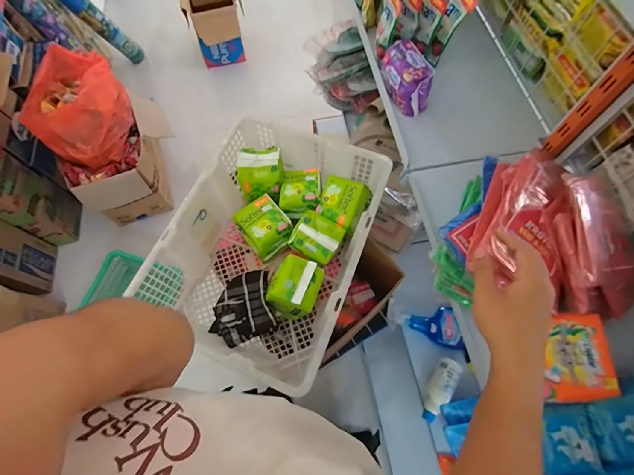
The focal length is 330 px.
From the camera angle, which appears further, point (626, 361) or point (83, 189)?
point (83, 189)

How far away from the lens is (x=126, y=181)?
1331 mm

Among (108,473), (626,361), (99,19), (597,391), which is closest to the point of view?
(108,473)

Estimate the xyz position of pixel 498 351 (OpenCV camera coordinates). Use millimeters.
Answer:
(175, 110, 318)

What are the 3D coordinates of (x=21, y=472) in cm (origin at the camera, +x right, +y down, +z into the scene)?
(-12.9, 10.3, 14.3)

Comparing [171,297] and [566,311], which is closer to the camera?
[566,311]

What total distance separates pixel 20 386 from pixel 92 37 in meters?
2.350

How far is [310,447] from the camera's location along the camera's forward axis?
0.307 meters

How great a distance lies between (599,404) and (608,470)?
0.231 ft

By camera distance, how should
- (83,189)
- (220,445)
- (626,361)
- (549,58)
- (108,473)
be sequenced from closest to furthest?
(108,473), (220,445), (626,361), (549,58), (83,189)

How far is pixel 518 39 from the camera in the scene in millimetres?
705

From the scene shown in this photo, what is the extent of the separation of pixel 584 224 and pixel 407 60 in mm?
404

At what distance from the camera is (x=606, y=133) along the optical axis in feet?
1.836

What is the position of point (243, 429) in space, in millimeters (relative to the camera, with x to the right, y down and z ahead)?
(-65, 170, 292)

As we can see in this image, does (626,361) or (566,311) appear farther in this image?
(626,361)

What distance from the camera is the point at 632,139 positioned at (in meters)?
0.517

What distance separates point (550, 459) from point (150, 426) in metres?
0.433

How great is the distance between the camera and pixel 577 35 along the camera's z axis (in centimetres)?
56.8

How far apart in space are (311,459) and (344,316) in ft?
1.676

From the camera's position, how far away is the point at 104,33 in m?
1.783

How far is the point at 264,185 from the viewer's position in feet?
2.351

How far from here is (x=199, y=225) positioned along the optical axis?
0.685m

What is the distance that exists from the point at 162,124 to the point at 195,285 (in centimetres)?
108.4
